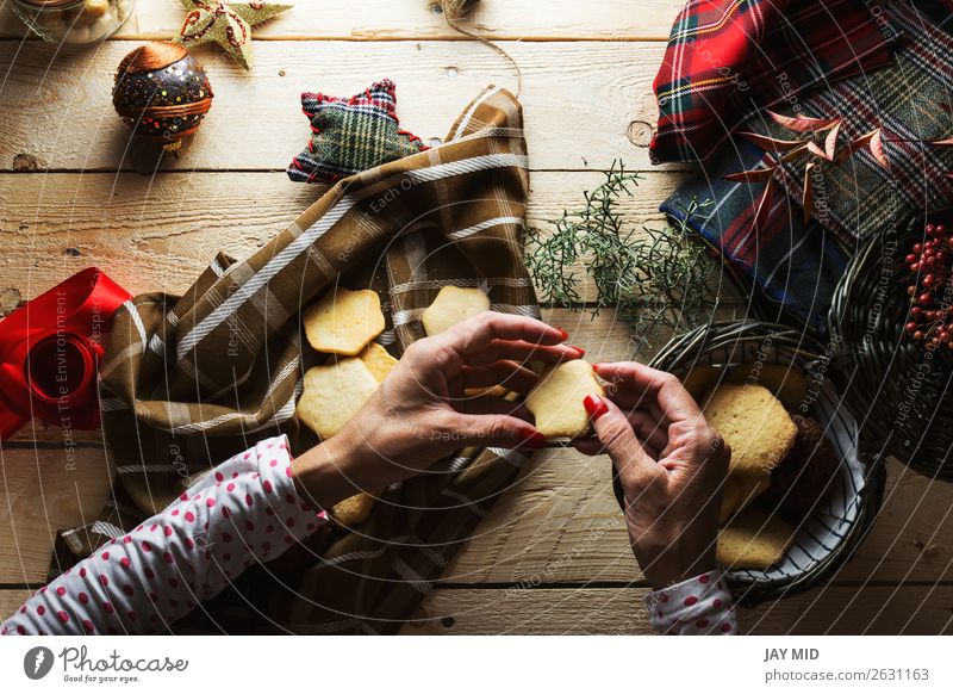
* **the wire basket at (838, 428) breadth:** 20.3 centimeters
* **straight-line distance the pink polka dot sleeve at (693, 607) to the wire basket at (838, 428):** 18.3 centimeters
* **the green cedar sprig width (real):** 12.1 centimeters
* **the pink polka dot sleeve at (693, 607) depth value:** 93.2 centimeters
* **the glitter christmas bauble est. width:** 8.1 centimeters
